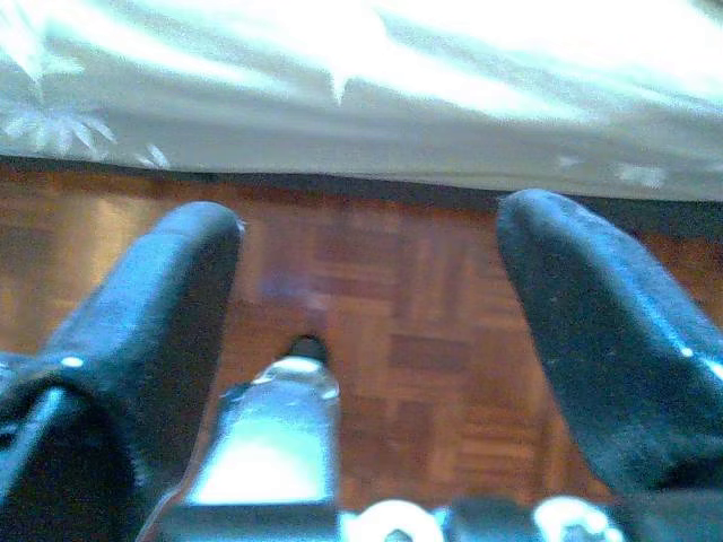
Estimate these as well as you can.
Query: Please report the distance between the lens and the point at (302,311). Measure in cm. Digits only.
Result: 68.6
Query: Please report the distance between the lens and the point at (319,332). Measure in cm. Digits only.
Result: 69.1
Query: Please report the distance between the lens and the point at (285,133). Measure in cm. Digits only.
Result: 35.3
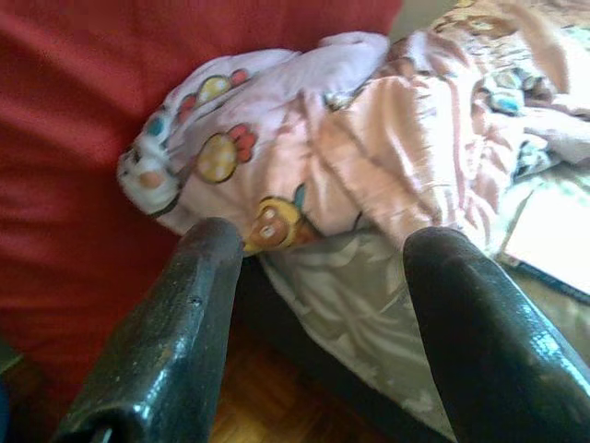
Query: Please report the distance between the lens and the point at (343,131). Measure in cm. Digits only.
Result: 44.1
Query: Please report the distance between the lens and the point at (62,202). Measure in cm. Digits only.
Result: 44.4
Query: Please report the distance between the lens and the point at (83,75). Measure in cm. Digits only.
Result: 37.9
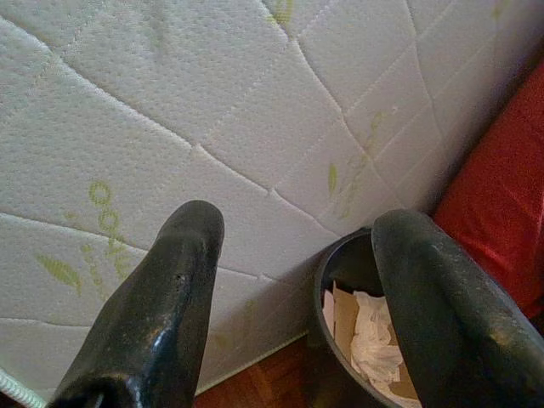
Query: Please report the distance between the lens and the point at (326,224). Measure in cm. Digits only.
Result: 46.3
Query: Please report the distance between the lens and the point at (481,83). Measure in cm. Digits only.
Result: 44.3
Query: Please report the distance between the lens and the point at (265,221). Measure in cm. Digits only.
Result: 39.0
